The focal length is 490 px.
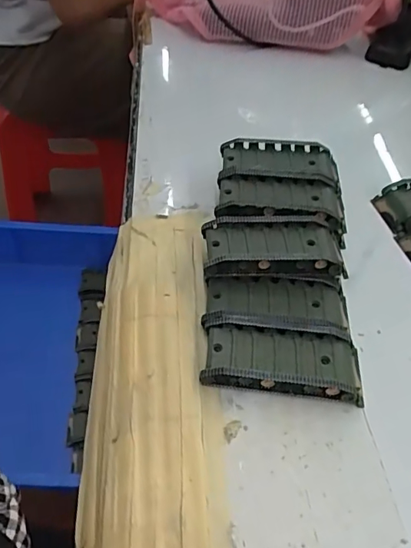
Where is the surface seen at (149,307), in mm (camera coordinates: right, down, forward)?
(-37, 23, 323)

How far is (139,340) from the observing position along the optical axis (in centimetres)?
30.6

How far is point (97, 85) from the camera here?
3.145ft

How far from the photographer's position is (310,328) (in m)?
0.310

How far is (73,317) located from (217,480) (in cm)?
46.5

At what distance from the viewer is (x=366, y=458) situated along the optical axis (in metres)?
0.274

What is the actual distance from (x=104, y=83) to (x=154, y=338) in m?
0.784

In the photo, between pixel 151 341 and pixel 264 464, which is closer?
pixel 264 464

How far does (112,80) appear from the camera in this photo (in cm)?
94.9

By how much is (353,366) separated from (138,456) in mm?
142

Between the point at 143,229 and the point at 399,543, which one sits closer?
the point at 399,543

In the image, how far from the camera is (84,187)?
150.1cm

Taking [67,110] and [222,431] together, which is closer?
[222,431]

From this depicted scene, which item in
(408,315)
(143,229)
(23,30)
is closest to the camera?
(408,315)

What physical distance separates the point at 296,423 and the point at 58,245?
52.7 centimetres

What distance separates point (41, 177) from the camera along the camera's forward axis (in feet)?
4.886

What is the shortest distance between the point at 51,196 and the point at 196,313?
1325 mm

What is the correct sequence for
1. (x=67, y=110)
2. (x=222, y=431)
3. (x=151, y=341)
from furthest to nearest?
(x=67, y=110) > (x=151, y=341) > (x=222, y=431)

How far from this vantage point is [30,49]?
87.4 cm

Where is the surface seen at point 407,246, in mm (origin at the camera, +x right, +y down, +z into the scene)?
(157, -21, 393)

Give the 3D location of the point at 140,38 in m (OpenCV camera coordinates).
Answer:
(-0.083, -0.295, 0.631)

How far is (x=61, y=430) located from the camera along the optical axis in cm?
56.8

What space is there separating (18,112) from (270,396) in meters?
0.941
